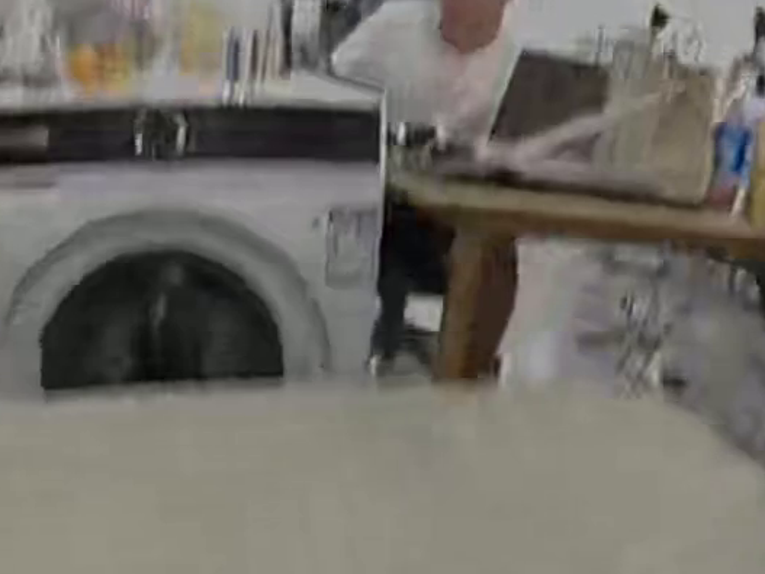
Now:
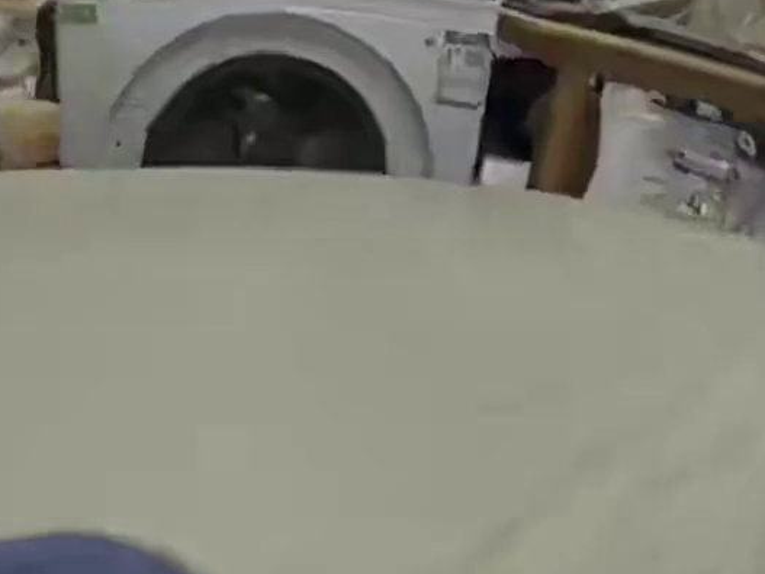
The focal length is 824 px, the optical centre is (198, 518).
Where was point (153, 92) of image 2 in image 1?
[44, 294]
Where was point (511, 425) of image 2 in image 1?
out of view
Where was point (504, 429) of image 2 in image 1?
out of view
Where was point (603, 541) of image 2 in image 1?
out of view
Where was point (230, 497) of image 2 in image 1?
out of view
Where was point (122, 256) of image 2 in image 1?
out of view
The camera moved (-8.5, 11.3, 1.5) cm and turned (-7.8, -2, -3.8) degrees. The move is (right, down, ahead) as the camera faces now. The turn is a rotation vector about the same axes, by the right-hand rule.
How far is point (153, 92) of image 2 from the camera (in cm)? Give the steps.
Same point in image 1: (44, 294)
Lens distortion: too large to triangulate
Depth ≈ 102.2 cm
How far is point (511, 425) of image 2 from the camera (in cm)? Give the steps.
Same point in image 1: out of view, so can't triangulate
Depth ≈ 42.1 cm
